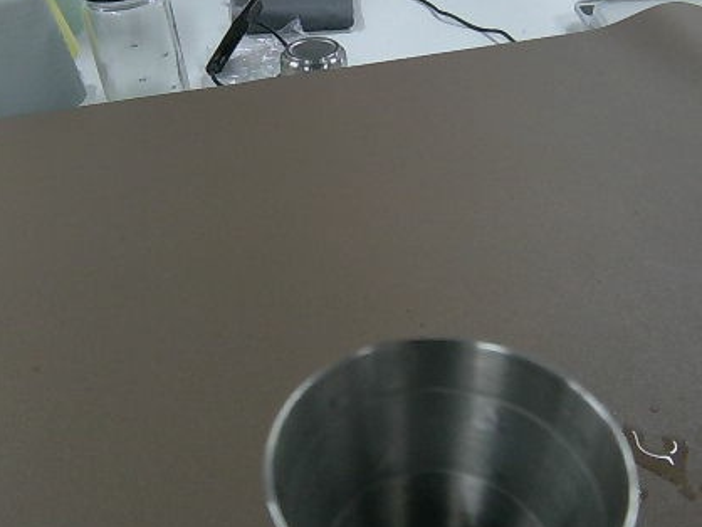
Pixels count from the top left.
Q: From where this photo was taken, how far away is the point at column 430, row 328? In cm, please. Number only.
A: 31.7
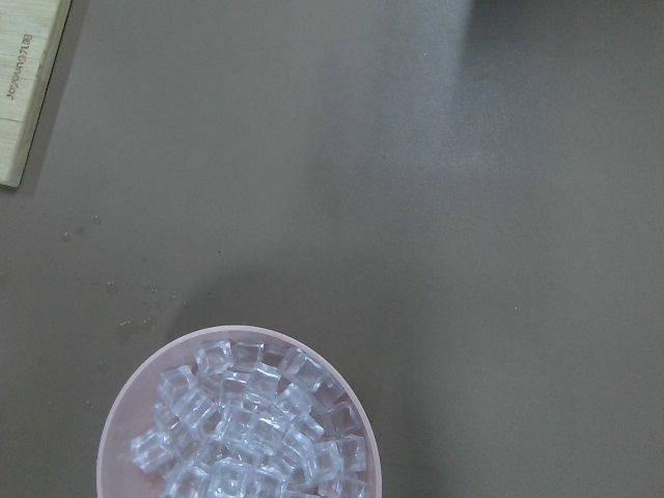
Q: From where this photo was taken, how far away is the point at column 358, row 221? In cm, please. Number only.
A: 42.6
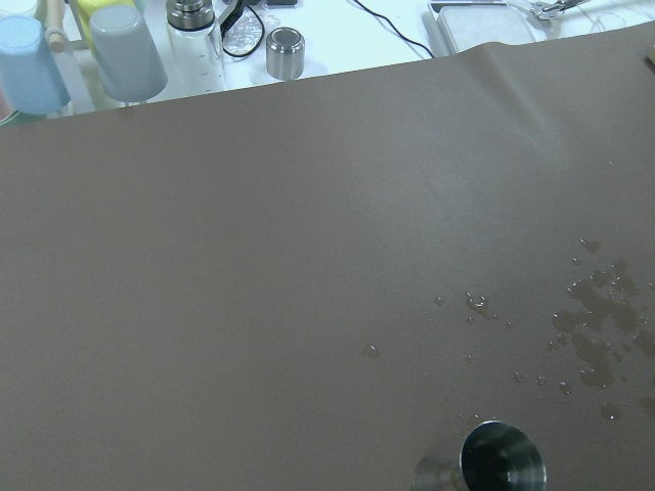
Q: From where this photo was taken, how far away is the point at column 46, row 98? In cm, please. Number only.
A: 52.1
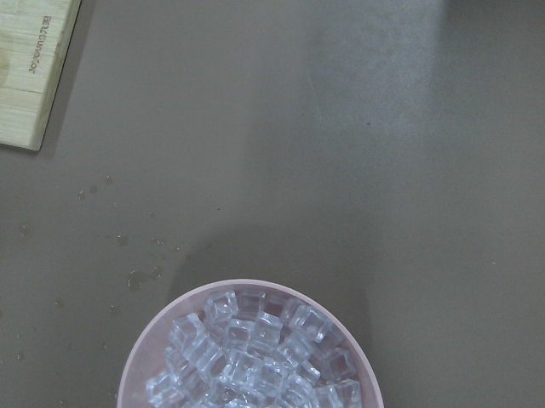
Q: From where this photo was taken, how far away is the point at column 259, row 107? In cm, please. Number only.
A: 41.3
